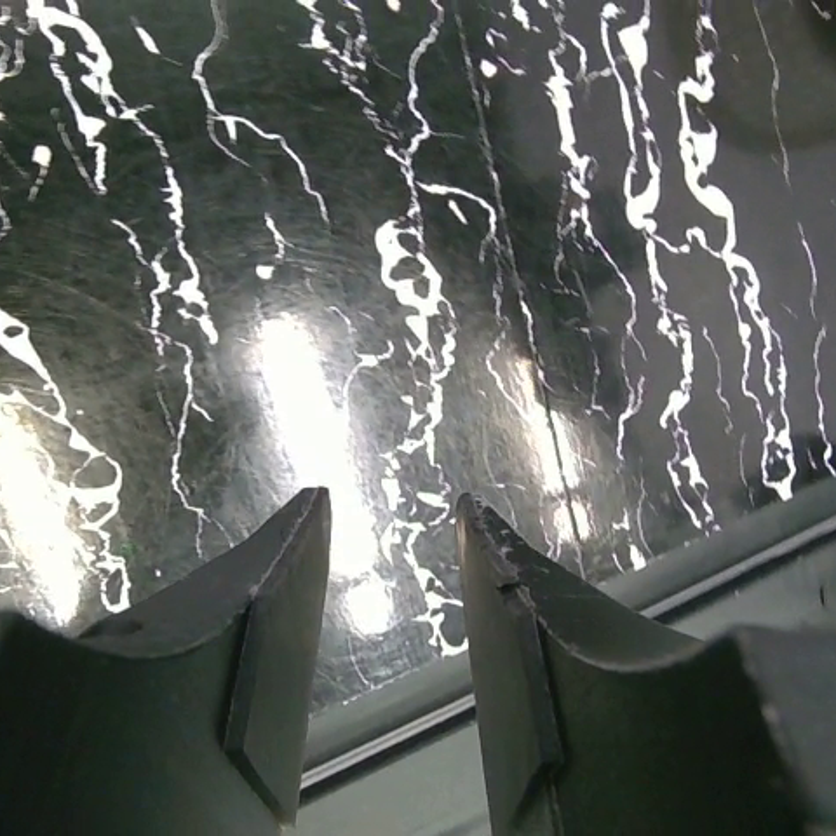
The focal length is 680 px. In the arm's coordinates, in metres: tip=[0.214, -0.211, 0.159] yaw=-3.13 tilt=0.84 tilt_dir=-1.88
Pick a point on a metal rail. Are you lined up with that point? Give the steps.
Metal rail: pixel (815, 533)
Spot straight below the gripper: (278, 440)
Error right in the image ≈ 0.325 m
Error up in the image ≈ -0.065 m
Image right, in the arm's axes = (cos(yaw), sin(yaw)) = (cos(-3.13), sin(-3.13)) = (-1.000, -0.012)
Image up, in the arm's axes = (-sin(yaw), cos(yaw)) = (0.012, -1.000)
Move = error right × image right + error up × image up = 0.325 × (-1.000, -0.012) + (-0.065) × (0.012, -1.000) = (-0.326, 0.061) m
Goal = tip + move = (0.214, -0.211) + (-0.326, 0.061) = (-0.112, -0.150) m
Distance to move = √((-0.326)² + 0.061²) = 0.332 m
Lined up (within 0.02 m)? 0.332 ≥ 0.02, so no
